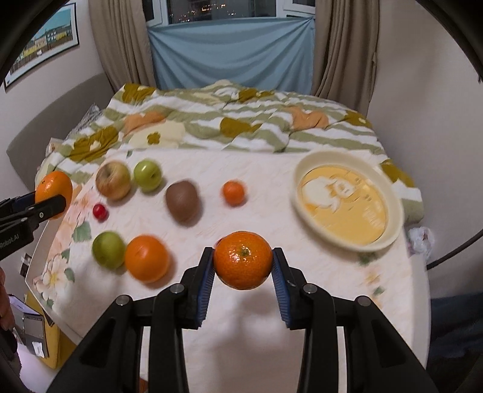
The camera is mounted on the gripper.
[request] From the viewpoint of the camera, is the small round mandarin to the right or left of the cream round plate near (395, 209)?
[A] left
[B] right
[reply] A
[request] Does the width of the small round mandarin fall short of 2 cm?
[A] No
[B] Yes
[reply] A
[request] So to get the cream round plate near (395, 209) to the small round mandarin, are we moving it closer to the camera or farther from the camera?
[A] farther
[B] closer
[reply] B
